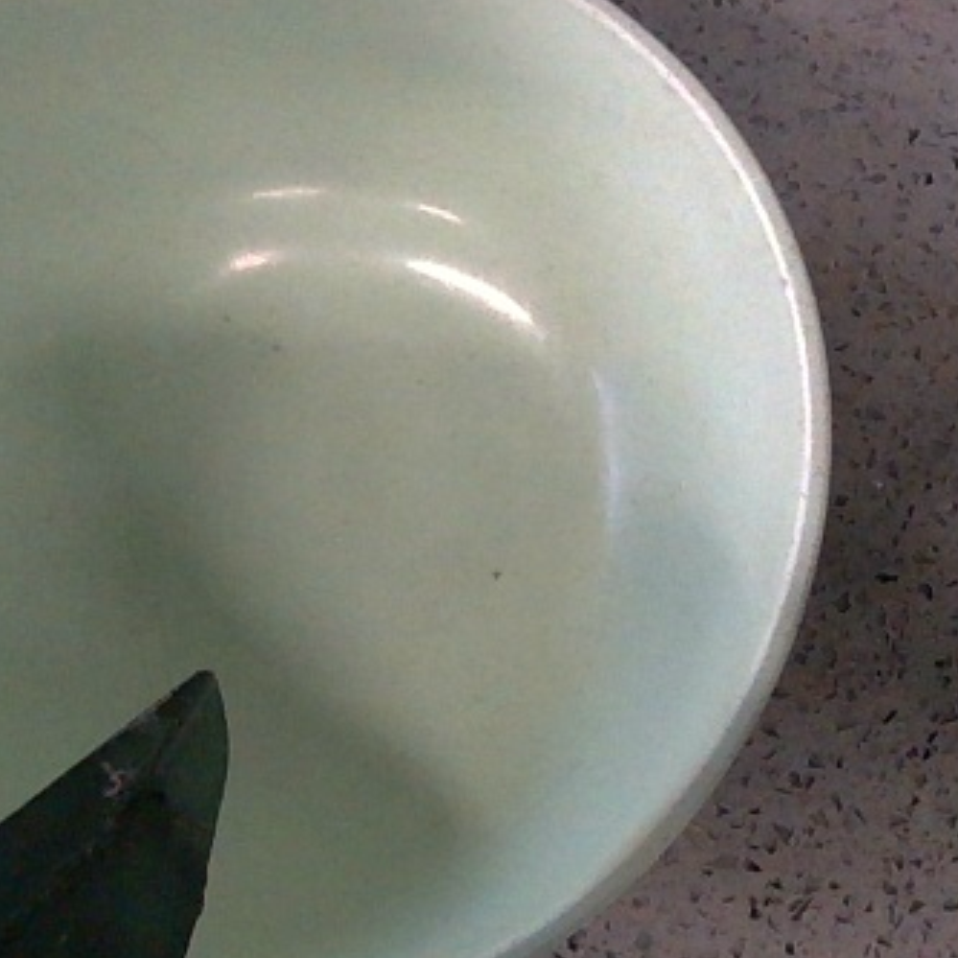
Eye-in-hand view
- How much does the wrist need to advance for the fingertips to be even with the green bowl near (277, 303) (centimeters)?
= 9.2
- How far should the hand move laterally to line up with the green bowl (centimeters)? Positive means right.
= -5.6
